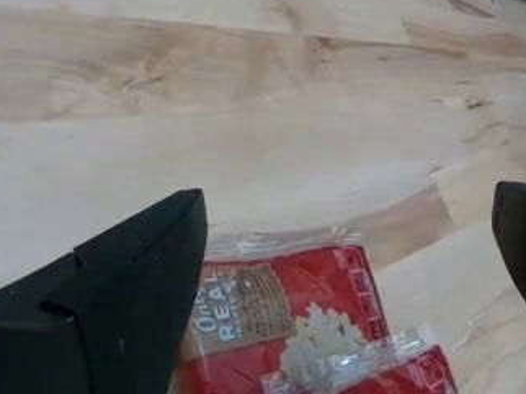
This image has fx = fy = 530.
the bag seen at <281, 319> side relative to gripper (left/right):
left
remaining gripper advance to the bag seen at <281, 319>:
53 mm
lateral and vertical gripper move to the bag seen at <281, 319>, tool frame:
17 mm left, 73 mm down
